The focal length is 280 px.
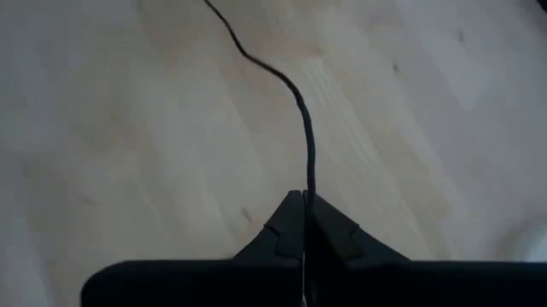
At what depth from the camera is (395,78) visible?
232 millimetres

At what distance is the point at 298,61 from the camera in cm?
23.2

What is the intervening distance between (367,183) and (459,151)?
0.08 m

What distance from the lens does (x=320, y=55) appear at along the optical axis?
0.767 feet

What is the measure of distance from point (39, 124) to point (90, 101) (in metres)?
0.04

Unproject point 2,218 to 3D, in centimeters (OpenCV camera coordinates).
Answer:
(-19.5, 4.5, 19.6)

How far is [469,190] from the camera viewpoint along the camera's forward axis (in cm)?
21.2

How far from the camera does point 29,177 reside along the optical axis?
0.666 feet

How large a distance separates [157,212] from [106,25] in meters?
0.17

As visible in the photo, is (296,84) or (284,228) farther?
(296,84)

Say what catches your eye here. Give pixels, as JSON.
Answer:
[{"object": "cord", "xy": [296, 93]}]

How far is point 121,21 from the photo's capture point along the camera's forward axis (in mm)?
235

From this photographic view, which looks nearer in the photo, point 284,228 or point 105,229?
point 284,228

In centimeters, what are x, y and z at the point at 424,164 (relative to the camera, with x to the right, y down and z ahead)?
(11.5, 0.7, 21.6)

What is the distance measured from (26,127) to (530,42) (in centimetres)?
42.6

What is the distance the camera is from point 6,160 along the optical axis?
0.20m

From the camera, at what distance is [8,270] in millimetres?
188

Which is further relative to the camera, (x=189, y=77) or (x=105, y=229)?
(x=189, y=77)
